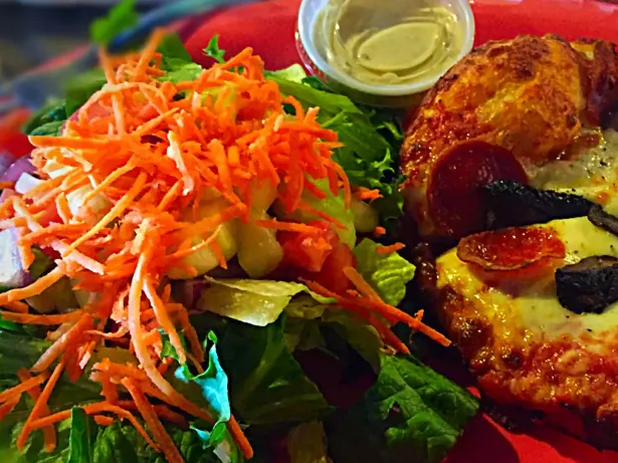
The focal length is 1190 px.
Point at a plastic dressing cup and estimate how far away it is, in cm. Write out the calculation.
Location: (383, 29)
Edges: (296, 33), (473, 25)
Size in pixels = √((473 - 296)² + (33 - 25)²) = 177 px
Real size ≈ 7.0 cm
Distance from the camera = focal length · real size / size in pixels = 1190 · 7.0 / 177 = 47.1 cm
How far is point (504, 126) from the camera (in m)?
0.416
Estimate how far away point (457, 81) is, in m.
0.427
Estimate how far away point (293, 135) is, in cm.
38.7
